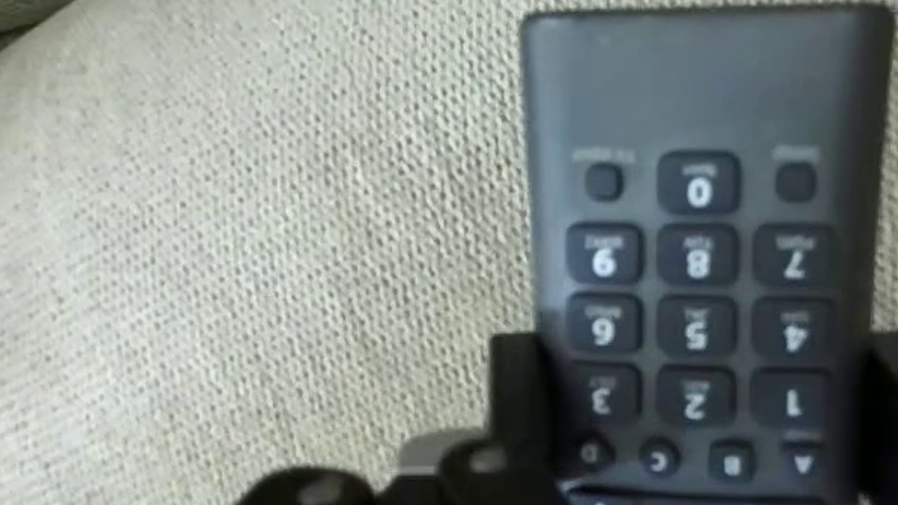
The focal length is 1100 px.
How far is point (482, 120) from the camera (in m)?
0.298
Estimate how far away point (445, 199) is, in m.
0.302
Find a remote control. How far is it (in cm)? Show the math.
Pixel: (705, 107)
Opposite edges: (536, 325), (870, 325)
Span in pixels = 870 - 536 = 334 px
Physical span ≈ 4.5 cm
Distance = focal length · physical span / span in pixels = 1100 · 4.5 / 334 = 14.8 cm
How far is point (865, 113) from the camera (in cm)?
14.2
